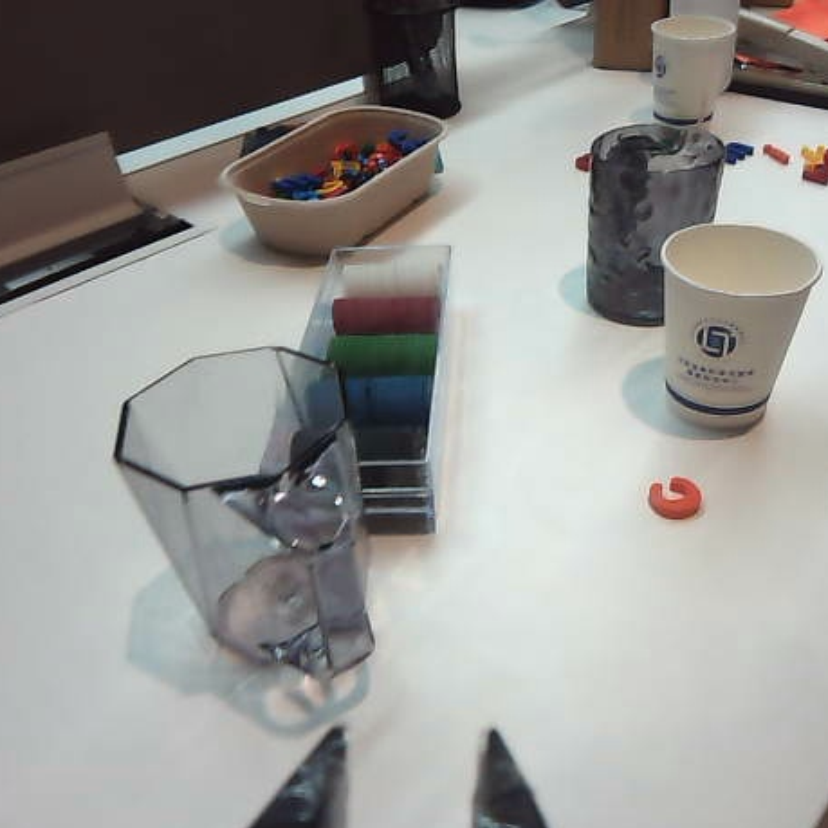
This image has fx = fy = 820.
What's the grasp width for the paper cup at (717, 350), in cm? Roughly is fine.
about 6 cm
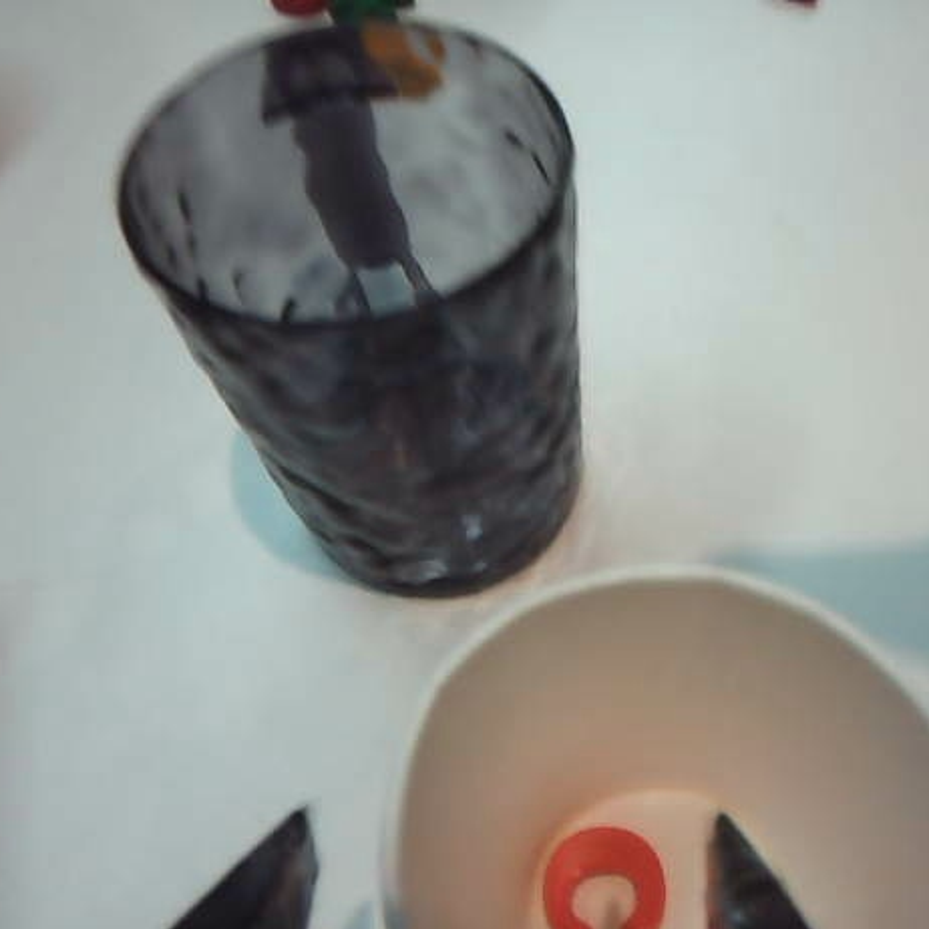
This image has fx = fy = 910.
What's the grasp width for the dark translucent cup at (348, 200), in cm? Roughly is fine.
about 7 cm
